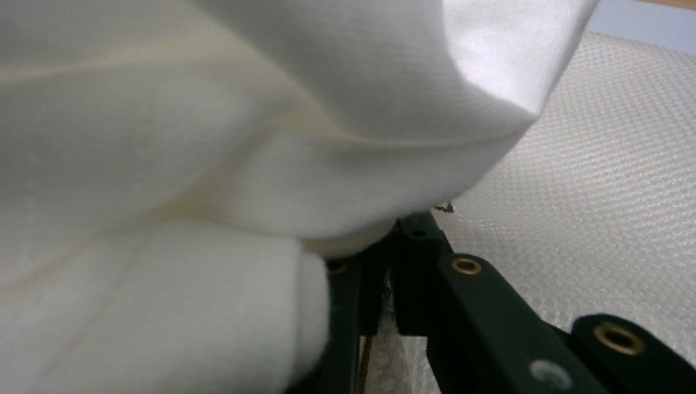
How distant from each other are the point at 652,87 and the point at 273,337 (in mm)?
259

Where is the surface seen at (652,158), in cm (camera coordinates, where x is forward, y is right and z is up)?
(17.9, 15.4, 1.9)

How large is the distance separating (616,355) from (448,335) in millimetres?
26

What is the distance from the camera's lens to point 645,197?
166 mm

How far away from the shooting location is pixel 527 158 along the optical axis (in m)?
0.189

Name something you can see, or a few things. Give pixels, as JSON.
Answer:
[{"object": "cloth", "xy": [206, 164]}]

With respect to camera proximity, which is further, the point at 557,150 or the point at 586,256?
the point at 557,150

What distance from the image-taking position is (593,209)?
0.166m

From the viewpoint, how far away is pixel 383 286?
0.278ft

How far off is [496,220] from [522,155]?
0.047m

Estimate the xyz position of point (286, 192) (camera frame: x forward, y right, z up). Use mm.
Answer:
(78, -13, 1)

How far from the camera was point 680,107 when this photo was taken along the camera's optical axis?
0.196 meters

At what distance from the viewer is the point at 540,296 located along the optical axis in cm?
13.4

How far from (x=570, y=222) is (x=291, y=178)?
0.144 metres

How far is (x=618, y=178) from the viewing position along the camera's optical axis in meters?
0.175

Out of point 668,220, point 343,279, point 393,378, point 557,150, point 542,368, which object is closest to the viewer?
point 542,368

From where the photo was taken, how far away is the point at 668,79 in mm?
210

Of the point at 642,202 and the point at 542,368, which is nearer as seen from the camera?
the point at 542,368
